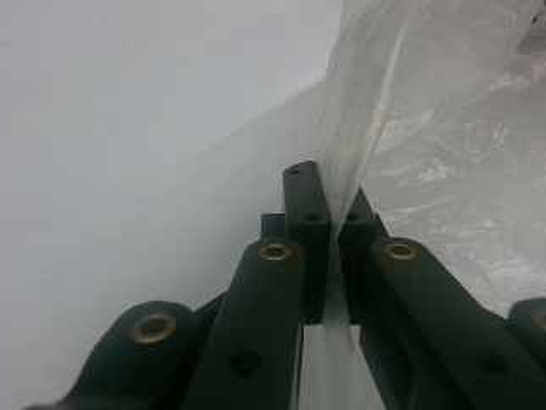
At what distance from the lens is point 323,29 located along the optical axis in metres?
0.201

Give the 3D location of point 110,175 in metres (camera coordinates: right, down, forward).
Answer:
(-0.069, -0.013, 0.160)

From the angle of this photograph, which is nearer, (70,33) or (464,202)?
(464,202)

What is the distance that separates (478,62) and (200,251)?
0.158 metres

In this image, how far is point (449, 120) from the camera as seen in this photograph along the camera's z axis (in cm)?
16.1

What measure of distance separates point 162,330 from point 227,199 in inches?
3.62

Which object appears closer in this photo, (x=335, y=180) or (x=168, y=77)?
(x=335, y=180)

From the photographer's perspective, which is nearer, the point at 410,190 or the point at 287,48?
the point at 410,190

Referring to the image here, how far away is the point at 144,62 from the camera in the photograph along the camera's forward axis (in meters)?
0.194

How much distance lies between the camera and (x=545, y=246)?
0.425 feet

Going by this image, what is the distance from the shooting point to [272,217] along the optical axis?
9.8cm

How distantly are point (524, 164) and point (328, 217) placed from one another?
119 millimetres

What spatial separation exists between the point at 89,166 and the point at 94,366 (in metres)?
0.127

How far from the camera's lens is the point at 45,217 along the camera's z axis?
5.96 inches

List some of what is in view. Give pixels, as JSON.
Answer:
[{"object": "film", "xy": [512, 171]}]

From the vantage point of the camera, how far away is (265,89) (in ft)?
0.588

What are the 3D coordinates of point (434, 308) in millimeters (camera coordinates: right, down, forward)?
(26, 17, 59)

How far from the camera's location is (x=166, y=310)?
6.5 centimetres
